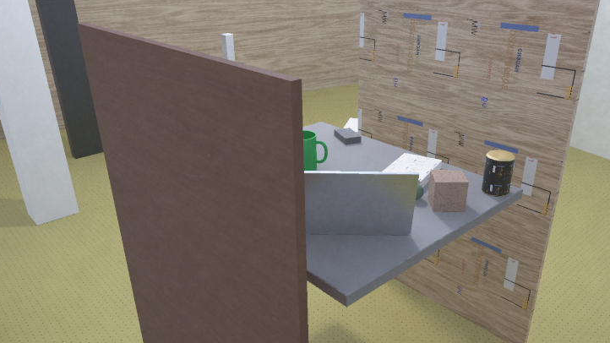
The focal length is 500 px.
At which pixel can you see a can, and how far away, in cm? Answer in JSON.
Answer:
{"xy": [498, 173], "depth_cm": 129.9}

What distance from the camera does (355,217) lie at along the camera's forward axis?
112.7cm

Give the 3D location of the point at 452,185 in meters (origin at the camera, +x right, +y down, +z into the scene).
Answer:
(0.366, 0.035, 1.227)

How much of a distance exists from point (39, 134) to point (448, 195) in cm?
221.3

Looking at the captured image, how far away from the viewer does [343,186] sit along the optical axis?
1065mm

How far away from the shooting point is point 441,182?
122.6 centimetres

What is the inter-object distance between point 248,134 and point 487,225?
121.3 cm

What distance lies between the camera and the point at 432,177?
4.168 feet

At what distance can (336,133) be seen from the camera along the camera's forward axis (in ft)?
5.817

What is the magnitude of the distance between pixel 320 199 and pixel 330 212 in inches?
1.79

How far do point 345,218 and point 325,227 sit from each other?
0.187ft

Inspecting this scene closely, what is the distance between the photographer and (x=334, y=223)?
114.5cm

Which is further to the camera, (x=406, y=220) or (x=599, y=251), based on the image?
(x=599, y=251)

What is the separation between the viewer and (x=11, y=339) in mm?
1937

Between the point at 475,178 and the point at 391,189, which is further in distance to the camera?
the point at 475,178

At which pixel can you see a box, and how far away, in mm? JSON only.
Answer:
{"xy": [448, 190], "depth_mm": 1234}

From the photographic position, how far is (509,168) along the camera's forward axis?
1.293 m

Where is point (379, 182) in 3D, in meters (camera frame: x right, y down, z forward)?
(0.158, 0.024, 1.052)

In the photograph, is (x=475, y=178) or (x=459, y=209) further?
(x=475, y=178)

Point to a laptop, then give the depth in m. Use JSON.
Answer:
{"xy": [360, 202], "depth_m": 1.094}
